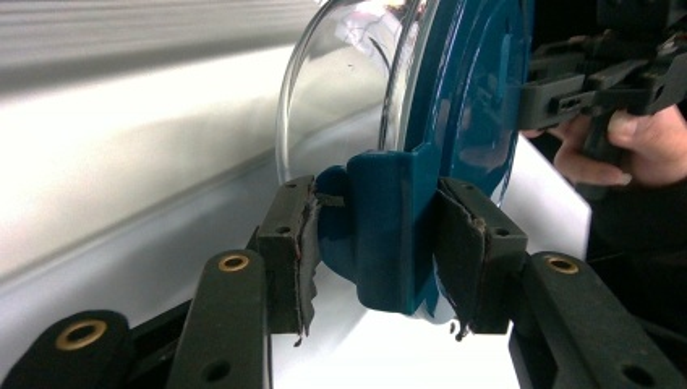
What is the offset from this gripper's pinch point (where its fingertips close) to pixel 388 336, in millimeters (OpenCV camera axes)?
(17, 76, 95)

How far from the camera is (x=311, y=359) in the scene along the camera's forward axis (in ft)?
0.585

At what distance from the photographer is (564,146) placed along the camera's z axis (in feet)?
0.923

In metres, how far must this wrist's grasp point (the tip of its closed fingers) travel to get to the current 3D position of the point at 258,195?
0.120

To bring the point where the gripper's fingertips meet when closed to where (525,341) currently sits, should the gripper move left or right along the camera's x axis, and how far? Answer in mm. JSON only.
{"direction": "right", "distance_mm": 25}

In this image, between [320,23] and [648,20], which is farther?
[648,20]

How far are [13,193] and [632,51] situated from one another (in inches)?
12.67

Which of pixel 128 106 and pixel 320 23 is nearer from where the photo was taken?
pixel 320 23

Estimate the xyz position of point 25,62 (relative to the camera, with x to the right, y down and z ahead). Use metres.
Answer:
(-0.156, -0.065, 0.172)

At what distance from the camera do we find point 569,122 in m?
0.268

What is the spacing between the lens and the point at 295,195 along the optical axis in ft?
0.311

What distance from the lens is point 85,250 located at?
15.4 centimetres

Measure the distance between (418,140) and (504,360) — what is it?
217 millimetres

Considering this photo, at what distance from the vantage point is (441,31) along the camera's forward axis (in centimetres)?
9.4

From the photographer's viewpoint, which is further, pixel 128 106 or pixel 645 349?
pixel 128 106

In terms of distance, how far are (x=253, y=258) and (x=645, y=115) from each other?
222mm

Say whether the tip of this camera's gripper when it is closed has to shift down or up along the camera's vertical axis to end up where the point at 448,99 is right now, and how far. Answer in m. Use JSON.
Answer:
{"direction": "up", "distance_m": 0.034}

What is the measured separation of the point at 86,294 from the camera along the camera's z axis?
5.74 inches

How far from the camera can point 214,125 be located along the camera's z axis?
8.29 inches

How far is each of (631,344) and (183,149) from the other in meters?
0.196

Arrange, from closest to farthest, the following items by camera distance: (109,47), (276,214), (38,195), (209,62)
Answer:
(276,214)
(38,195)
(109,47)
(209,62)

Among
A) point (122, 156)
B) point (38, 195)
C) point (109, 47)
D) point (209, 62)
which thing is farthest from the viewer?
point (209, 62)

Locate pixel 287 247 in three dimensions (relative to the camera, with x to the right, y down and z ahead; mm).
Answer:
(-12, 11, 74)

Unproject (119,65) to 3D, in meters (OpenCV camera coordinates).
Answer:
(-0.127, -0.073, 0.198)

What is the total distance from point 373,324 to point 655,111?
0.194 meters

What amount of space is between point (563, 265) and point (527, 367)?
2.1 cm

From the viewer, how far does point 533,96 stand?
17.6cm
